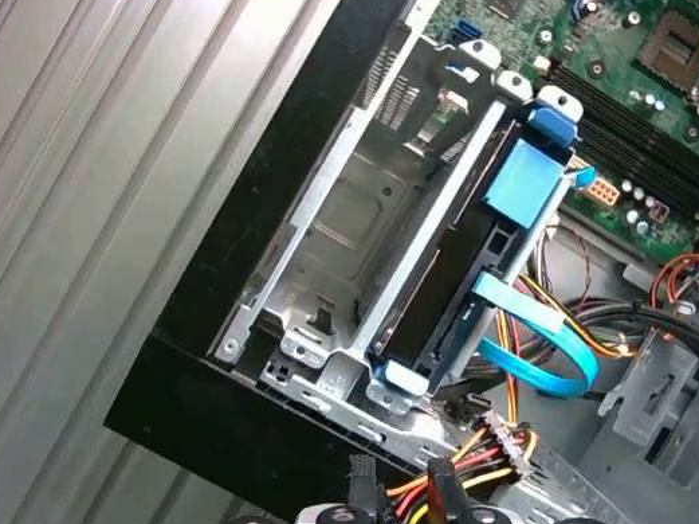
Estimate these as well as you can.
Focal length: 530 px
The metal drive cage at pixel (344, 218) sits 348 mm from the camera.
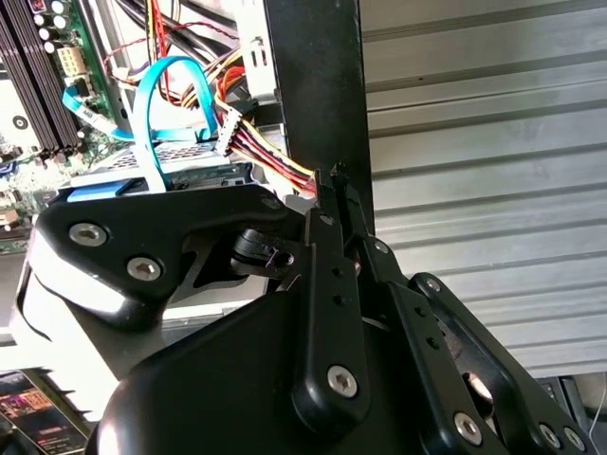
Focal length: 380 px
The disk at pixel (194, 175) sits 199 mm from the camera.
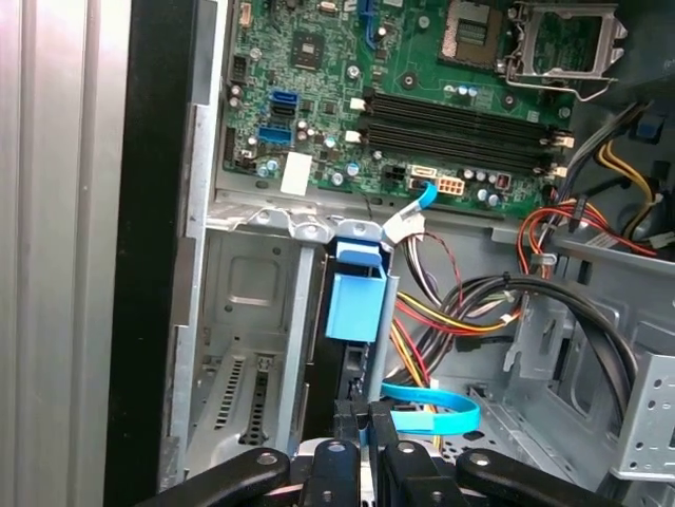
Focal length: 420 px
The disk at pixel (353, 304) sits 167 mm from the camera.
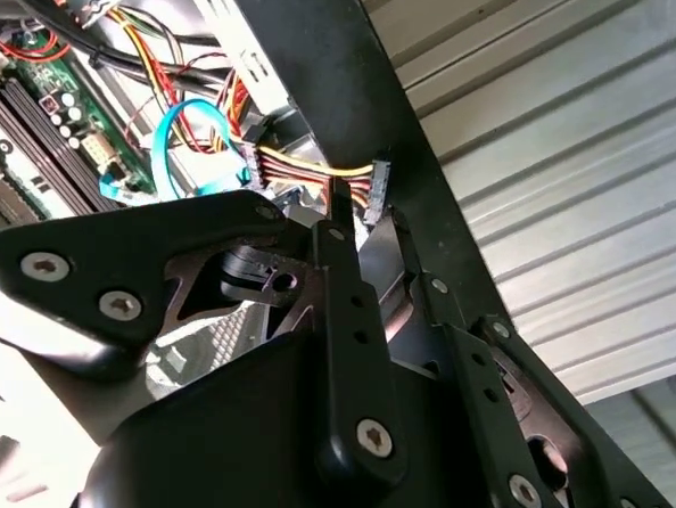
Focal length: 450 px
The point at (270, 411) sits 70 mm from the camera.
